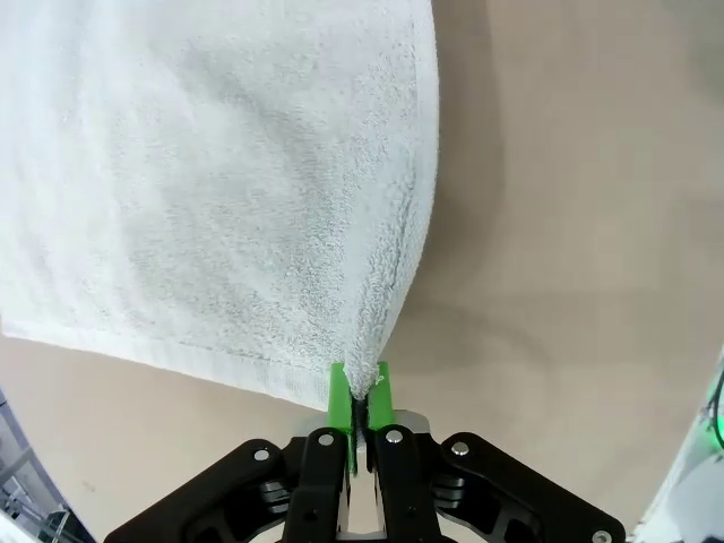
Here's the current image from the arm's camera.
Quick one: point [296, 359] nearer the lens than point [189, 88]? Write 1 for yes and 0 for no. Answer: 0
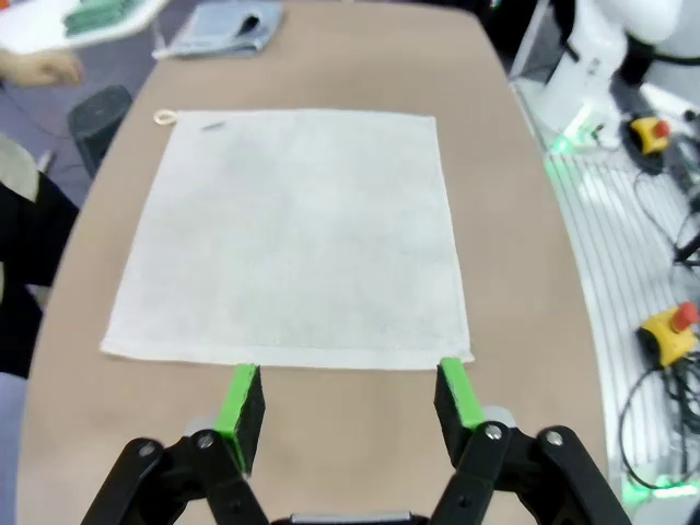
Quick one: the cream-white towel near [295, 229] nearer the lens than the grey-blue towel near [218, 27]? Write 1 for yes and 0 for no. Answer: 1
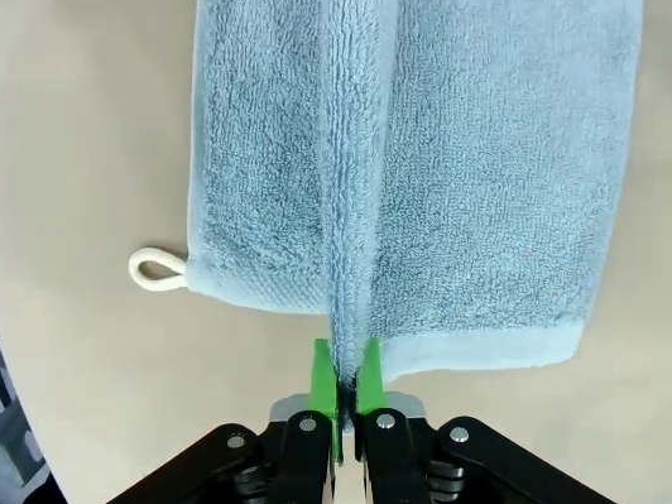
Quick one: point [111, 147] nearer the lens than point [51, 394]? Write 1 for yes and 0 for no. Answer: 1
